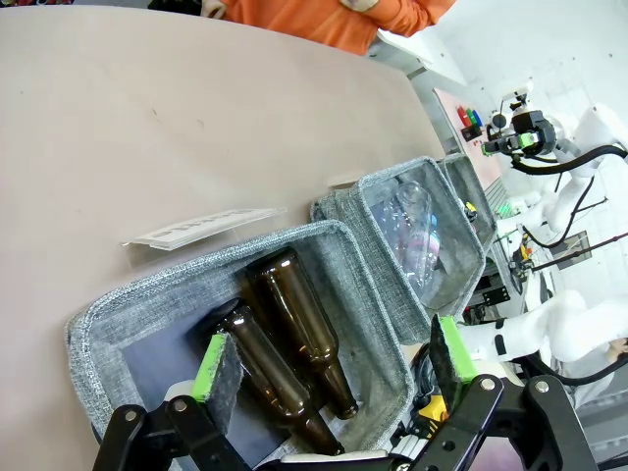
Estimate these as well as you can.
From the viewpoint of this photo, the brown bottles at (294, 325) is 12.9 in away.
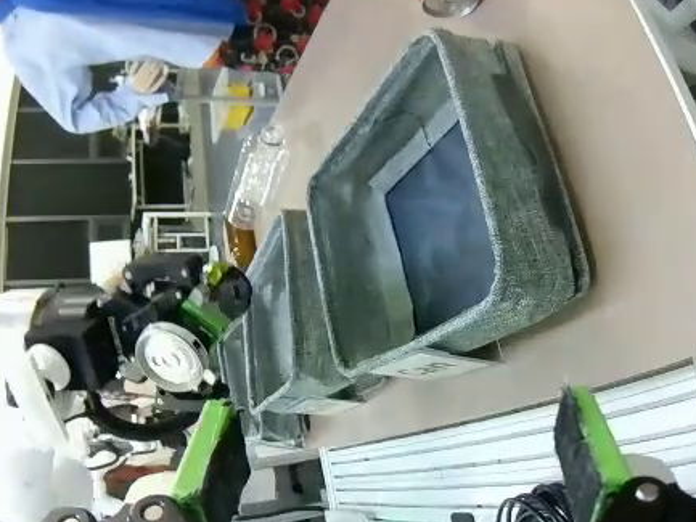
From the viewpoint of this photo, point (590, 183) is 15.1 in away.
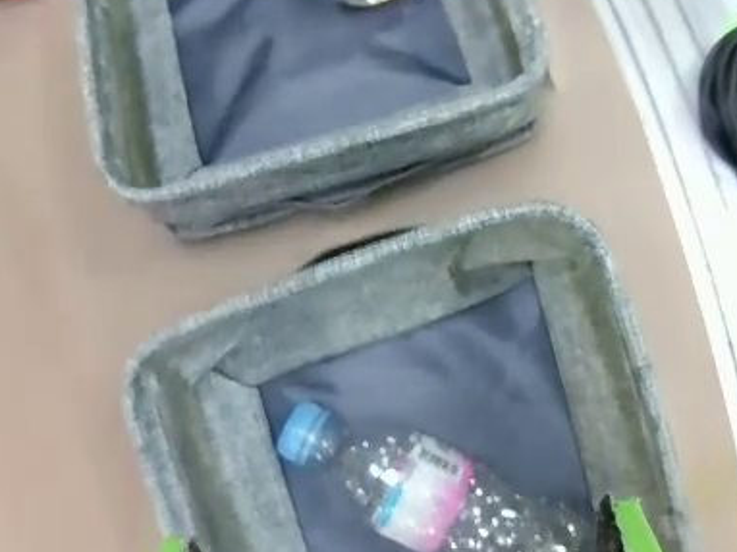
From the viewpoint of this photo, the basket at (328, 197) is 14.6 in away.
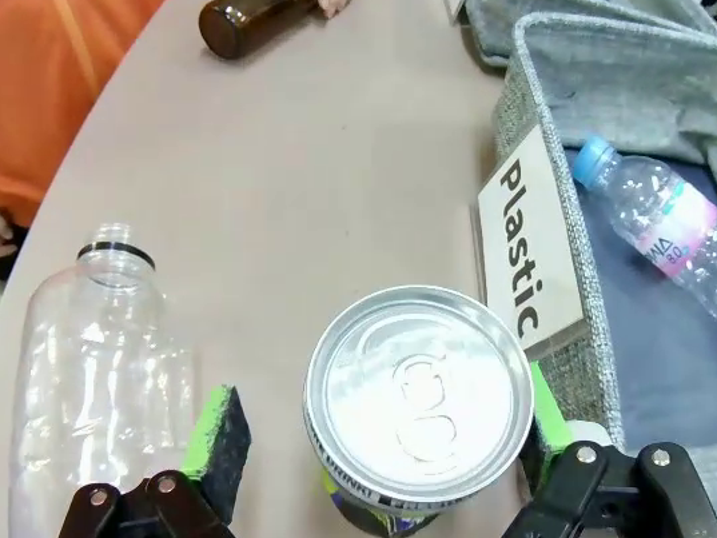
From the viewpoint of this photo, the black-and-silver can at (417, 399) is 4.2 in away.
